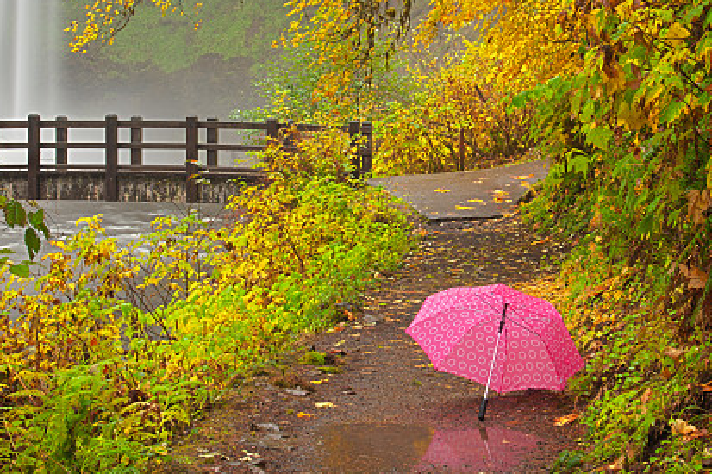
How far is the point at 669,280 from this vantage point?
5.00 metres

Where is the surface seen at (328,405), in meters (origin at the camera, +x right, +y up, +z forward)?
(-0.15, -0.94, 5.93)

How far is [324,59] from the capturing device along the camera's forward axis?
10.2 meters

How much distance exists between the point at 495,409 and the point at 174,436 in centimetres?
177

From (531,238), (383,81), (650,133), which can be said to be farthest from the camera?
(383,81)

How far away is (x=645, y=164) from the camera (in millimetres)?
4732

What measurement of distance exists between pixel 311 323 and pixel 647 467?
3.79 metres

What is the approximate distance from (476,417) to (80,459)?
7.34 feet

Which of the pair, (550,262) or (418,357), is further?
(550,262)

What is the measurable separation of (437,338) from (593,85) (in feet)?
6.36

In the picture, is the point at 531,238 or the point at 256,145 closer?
the point at 531,238

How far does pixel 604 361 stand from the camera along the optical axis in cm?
565

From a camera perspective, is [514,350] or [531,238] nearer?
[514,350]

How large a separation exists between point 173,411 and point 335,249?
495 cm

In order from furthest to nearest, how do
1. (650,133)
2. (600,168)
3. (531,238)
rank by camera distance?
(531,238), (600,168), (650,133)

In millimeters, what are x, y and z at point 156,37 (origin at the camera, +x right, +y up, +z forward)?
(-9754, 9752, 50279)

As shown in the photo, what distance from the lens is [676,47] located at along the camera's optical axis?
13.0 feet

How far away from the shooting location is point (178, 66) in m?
49.2

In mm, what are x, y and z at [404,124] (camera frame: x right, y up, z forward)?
(820, 1906, 17629)

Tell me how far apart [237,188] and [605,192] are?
14.5 meters

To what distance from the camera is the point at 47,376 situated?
4.67 meters

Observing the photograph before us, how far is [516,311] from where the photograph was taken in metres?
5.48

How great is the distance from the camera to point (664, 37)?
3860 millimetres
